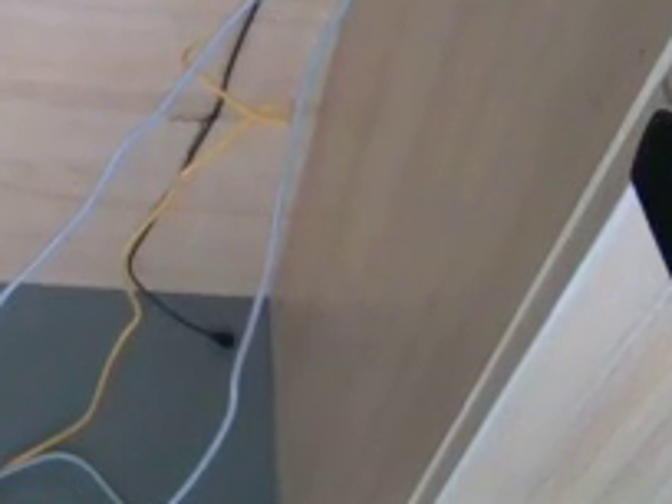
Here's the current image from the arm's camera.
Ranking the surface at <466, 252> and the surface at <169, 110> by distance from the camera, which comes out farther? Use a full sentence.
Answer:
Of the surface at <466, 252> and the surface at <169, 110>, the one farther from the camera is the surface at <169, 110>.
Ranking the surface at <452, 489> and the surface at <334, 57> by distance from the camera, which comes out farther? Use a full sentence.
Answer:
Of the surface at <452, 489> and the surface at <334, 57>, the one farther from the camera is the surface at <334, 57>.
Ranking the surface at <456, 301> and the surface at <284, 327> by distance from the camera, which comes out farther? Use a full sentence.
Answer:
Of the surface at <456, 301> and the surface at <284, 327>, the one farther from the camera is the surface at <284, 327>.
From the camera, how far is the surface at <130, 97>? Use a full sentence.
Answer:
The surface at <130, 97> appears at a camera distance of 106 centimeters.
What's the length of the vector from the surface at <456, 301> to the surface at <130, 97>? Use a full sentence.
Answer:
The actual distance between the surface at <456, 301> and the surface at <130, 97> is close to 54 centimeters.
How far apart, point to point, are the surface at <452, 489> and the surface at <169, 110>? Use a full sentence.
Answer:
distance from the surface at <452, 489> to the surface at <169, 110> is roughly 55 centimeters
